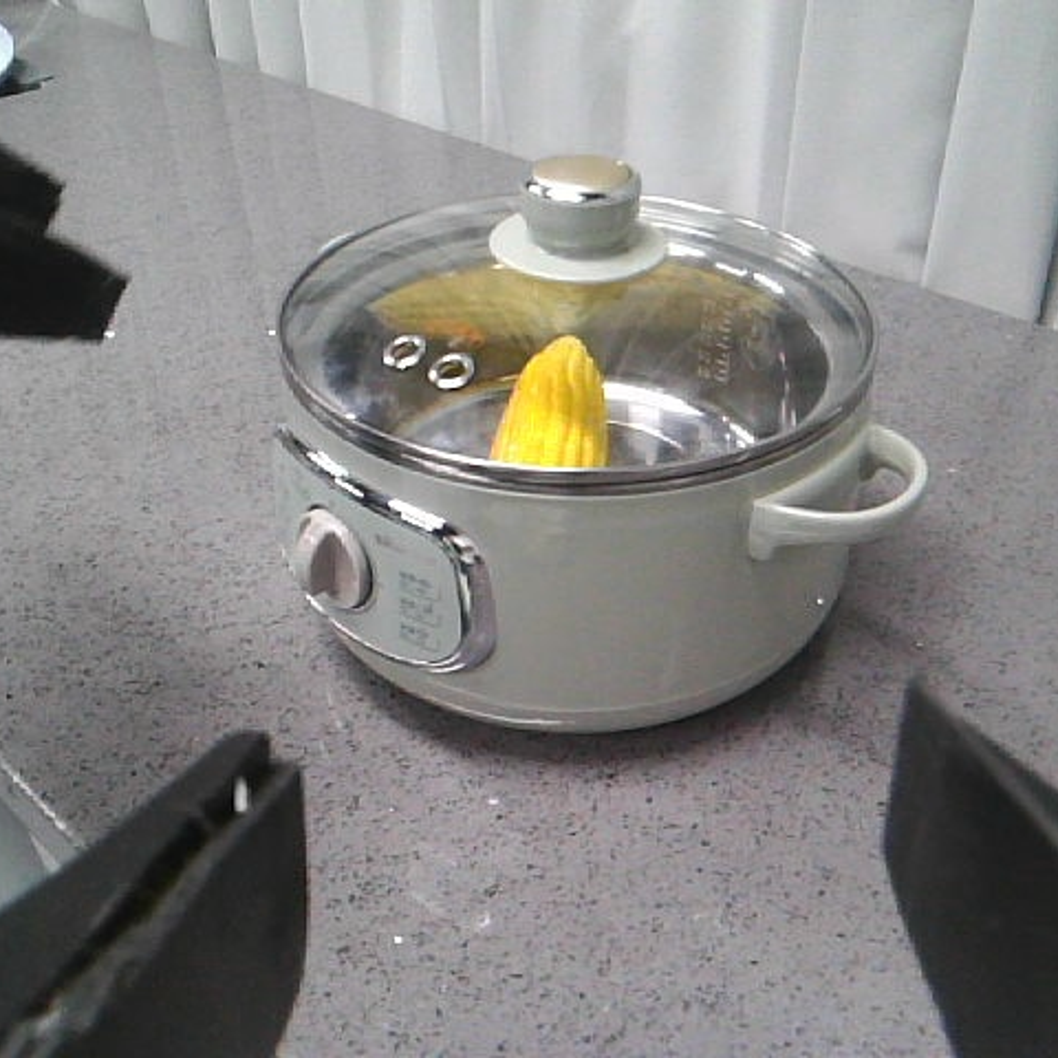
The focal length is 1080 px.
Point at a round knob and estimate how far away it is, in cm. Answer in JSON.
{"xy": [327, 556], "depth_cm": 39.1}
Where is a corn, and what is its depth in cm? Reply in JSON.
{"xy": [554, 419], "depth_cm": 45.8}
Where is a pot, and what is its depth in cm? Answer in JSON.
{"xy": [611, 596], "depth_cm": 36.9}
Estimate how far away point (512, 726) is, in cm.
41.6
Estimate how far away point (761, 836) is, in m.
0.40
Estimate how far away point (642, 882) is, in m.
0.39
